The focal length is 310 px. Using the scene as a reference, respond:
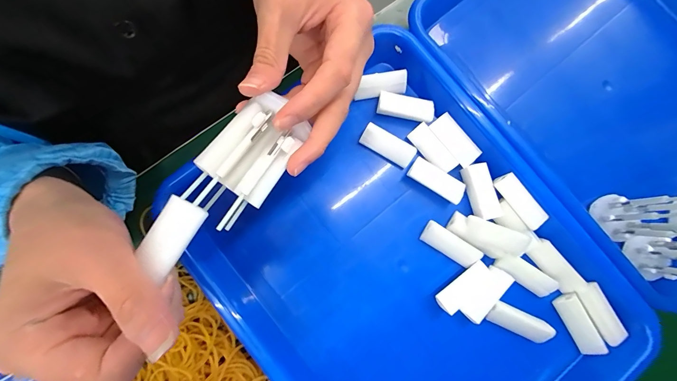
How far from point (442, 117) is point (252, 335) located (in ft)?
0.735

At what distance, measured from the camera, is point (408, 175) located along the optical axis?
25.9cm

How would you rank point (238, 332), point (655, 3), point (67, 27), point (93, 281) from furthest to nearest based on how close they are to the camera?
point (655, 3), point (238, 332), point (67, 27), point (93, 281)

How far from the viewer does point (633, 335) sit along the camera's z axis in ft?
0.772

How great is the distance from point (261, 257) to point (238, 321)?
0.049m

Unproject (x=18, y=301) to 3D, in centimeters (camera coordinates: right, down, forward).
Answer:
(-12.8, 4.5, 12.3)

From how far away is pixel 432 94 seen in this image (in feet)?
0.845

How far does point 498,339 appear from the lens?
0.247 m

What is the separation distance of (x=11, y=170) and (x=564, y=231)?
36.9cm

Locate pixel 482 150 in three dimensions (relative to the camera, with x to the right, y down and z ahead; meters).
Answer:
(0.117, -0.033, 0.250)

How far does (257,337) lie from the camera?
0.218 metres

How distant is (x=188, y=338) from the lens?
221 millimetres

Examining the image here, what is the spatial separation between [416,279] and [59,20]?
27.1 centimetres

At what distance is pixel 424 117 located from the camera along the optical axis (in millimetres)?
254

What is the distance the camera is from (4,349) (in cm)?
11.7

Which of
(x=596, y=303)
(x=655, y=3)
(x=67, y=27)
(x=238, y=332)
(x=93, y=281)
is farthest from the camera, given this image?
(x=655, y=3)

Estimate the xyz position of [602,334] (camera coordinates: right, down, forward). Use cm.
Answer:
(20.5, 11.2, 23.8)

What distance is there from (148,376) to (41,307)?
128 mm

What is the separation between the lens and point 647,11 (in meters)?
0.309

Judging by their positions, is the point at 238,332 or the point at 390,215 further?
the point at 390,215

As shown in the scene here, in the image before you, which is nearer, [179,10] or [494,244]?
[179,10]

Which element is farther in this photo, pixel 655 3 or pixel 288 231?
pixel 655 3
